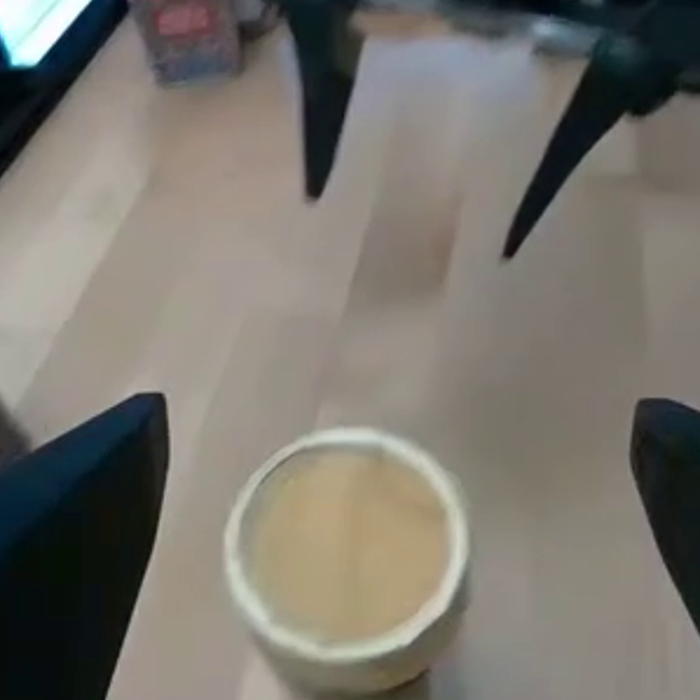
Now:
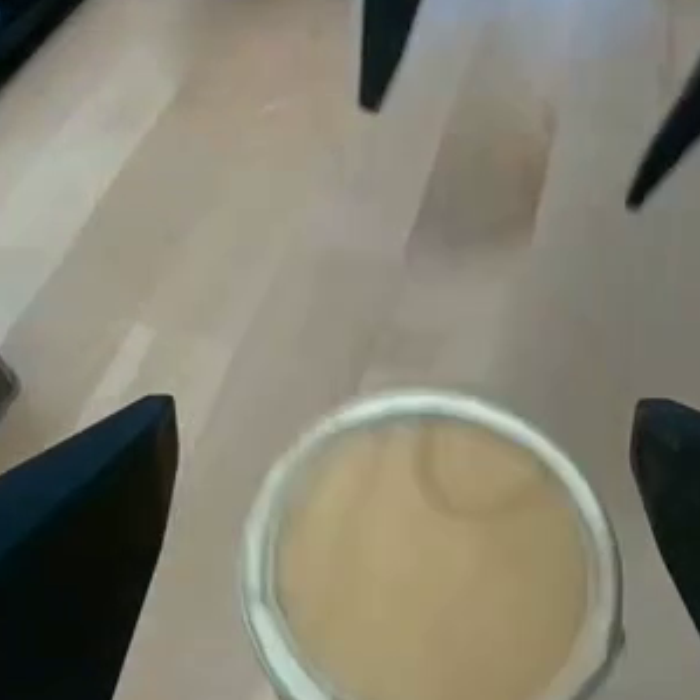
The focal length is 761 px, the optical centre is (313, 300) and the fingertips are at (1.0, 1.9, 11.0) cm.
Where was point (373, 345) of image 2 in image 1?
[325, 385]
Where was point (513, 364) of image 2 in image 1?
[441, 392]
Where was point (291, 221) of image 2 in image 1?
[250, 290]
